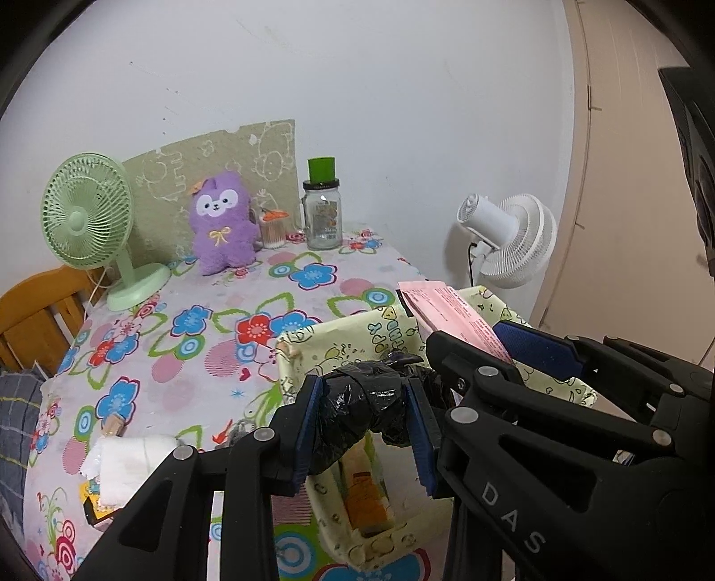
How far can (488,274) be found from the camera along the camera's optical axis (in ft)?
2.286

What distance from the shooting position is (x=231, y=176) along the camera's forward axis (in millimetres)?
495

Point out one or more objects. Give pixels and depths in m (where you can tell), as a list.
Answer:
- wooden chair [40, 309]
- white floor fan [510, 242]: 0.640 m
- purple plush toy [221, 224]: 0.462 m
- cotton-swab holder [274, 228]: 0.546 m
- folded white cloth [134, 465]
- green desk fan [90, 219]

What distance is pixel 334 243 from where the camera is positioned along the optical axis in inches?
21.45

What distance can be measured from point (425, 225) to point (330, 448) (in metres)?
0.766

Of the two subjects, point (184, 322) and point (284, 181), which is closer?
point (184, 322)

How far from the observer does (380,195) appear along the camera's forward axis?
2.204 feet

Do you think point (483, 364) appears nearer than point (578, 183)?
Yes

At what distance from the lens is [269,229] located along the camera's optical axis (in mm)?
542

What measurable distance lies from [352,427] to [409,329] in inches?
5.64

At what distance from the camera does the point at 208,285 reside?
0.453m

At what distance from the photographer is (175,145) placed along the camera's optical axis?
1.377 ft

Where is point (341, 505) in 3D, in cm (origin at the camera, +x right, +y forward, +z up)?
(-0.9, 10.9, -9.3)

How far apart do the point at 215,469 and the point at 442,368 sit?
8.9 cm

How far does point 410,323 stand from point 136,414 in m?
0.325

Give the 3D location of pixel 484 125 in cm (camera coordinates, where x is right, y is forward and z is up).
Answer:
(37.3, 63.0, 56.4)

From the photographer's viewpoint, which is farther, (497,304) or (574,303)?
(574,303)

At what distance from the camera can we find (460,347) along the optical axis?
4.15 inches
